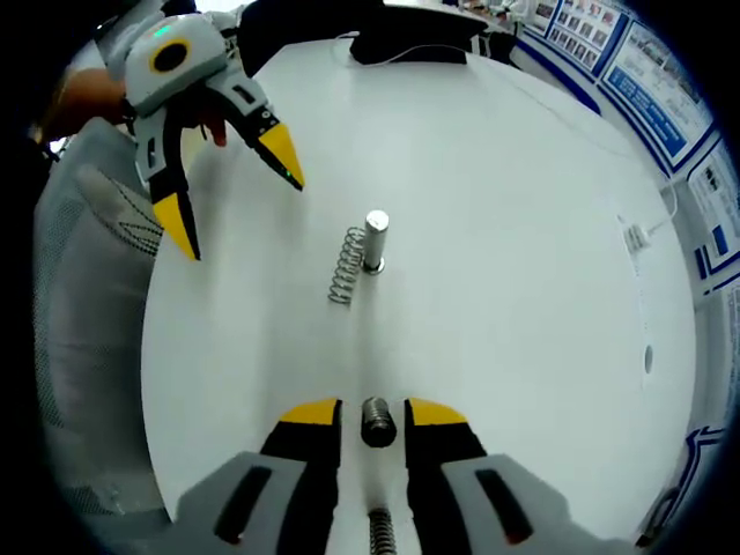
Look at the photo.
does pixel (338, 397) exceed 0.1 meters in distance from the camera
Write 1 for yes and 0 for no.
1

